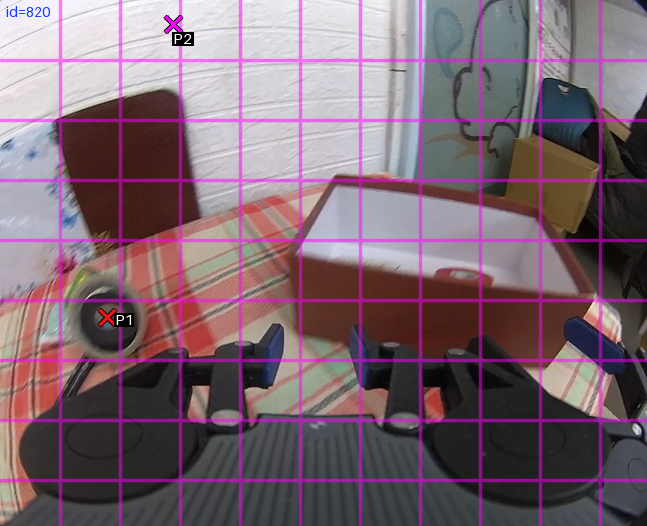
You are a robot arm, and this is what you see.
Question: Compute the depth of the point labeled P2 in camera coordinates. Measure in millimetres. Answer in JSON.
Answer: {"value_mm": 314}

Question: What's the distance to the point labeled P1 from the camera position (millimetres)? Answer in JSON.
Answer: {"value_mm": 268}

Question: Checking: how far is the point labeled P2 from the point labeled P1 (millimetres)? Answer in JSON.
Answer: {"value_mm": 424}

